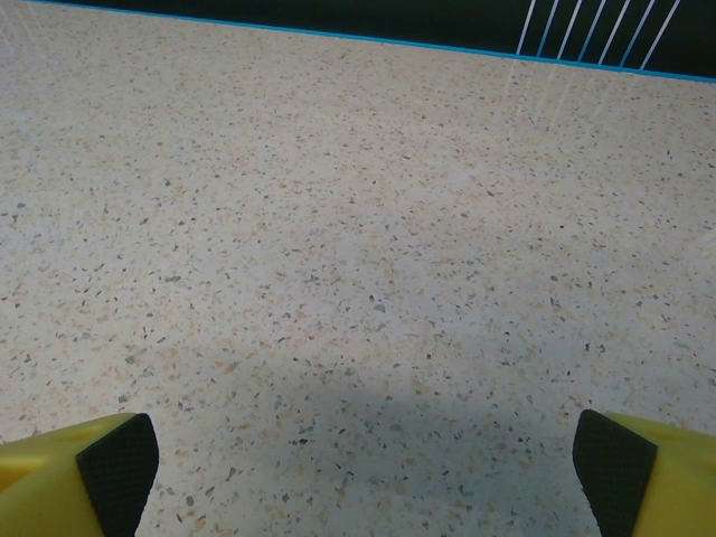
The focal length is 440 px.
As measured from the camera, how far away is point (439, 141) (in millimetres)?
293

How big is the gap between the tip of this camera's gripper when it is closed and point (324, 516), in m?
0.077

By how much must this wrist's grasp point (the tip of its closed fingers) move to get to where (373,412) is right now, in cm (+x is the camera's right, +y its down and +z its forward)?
(0.4, 2.1, 8.1)

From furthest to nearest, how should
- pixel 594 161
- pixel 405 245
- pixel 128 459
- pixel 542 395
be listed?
pixel 594 161, pixel 405 245, pixel 542 395, pixel 128 459

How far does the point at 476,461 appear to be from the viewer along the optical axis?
164 mm

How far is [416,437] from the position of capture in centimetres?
16.9

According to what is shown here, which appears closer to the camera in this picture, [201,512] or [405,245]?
[201,512]

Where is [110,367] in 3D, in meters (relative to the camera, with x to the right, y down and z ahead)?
(-0.105, 0.040, 0.182)

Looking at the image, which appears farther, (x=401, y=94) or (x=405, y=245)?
(x=401, y=94)

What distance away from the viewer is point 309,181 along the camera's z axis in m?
0.262

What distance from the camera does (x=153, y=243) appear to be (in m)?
0.227

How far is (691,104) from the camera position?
0.338m

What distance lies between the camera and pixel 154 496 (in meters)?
0.152

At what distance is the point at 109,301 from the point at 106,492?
0.486 ft

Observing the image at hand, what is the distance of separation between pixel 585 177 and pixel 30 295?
314mm

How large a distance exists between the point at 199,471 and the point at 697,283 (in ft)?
0.817

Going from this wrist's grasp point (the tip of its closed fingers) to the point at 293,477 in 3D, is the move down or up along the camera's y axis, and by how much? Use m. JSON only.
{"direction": "down", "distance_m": 0.039}

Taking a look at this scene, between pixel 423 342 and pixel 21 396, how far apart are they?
0.543 feet

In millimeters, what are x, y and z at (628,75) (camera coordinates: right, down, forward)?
(226, -166, 364)

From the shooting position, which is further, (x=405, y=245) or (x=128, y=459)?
(x=405, y=245)

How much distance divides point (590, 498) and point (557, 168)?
0.777ft

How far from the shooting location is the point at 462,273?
221 millimetres

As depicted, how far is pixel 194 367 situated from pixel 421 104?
244 mm

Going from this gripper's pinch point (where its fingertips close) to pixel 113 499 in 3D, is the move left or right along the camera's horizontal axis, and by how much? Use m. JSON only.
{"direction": "left", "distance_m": 0.046}

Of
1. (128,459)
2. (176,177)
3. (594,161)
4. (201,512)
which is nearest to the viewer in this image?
(128,459)

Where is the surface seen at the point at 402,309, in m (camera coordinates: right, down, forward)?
(0.020, 0.017, 0.206)

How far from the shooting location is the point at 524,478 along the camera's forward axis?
0.160m
